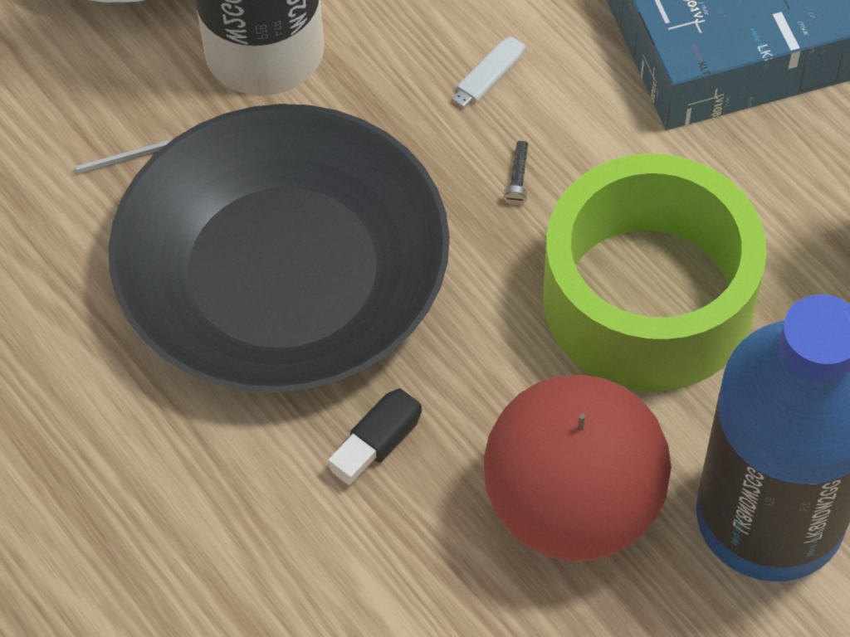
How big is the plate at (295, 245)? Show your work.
True size ≈ 15.6 cm
Edge pixels: (109, 266), (448, 229)
Apparent size = sqrt((448 - 109)^2 + (266 - 229)^2) = 341 px
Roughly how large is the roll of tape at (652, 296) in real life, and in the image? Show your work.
True size ≈ 10.8 cm
Edge pixels: (647, 390), (661, 154)
Apparent size = sqrt((661 - 647)^2 + (390 - 154)^2) = 236 px
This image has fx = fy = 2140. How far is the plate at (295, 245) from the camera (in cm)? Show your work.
Distance = focal length * true size / apparent size = 2140 * 15.6 / 341 = 97.9 cm
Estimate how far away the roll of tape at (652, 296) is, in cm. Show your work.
Distance = focal length * true size / apparent size = 2140 * 10.8 / 236 = 97.9 cm
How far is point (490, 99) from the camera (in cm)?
105.1
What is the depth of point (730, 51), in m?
1.016
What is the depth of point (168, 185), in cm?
100.8
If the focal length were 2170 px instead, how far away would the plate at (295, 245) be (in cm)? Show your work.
Distance = focal length * true size / apparent size = 2170 * 15.6 / 341 = 99.3 cm
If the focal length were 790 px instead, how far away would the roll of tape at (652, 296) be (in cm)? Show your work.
Distance = focal length * true size / apparent size = 790 * 10.8 / 236 = 36.2 cm
